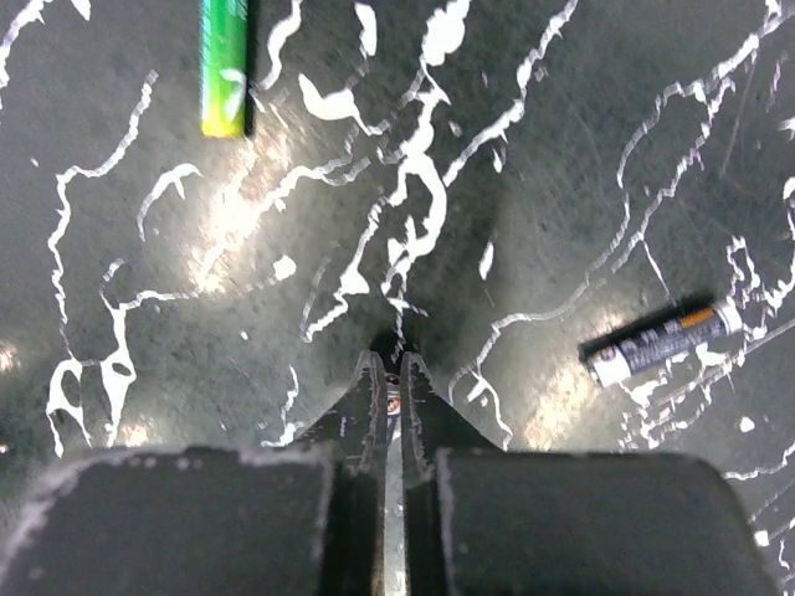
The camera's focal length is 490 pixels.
From end to end, how long is the battery at (647,348)?
Answer:
4.3 cm
Find the depth of the battery at (647,348).
Answer:
14.0 cm
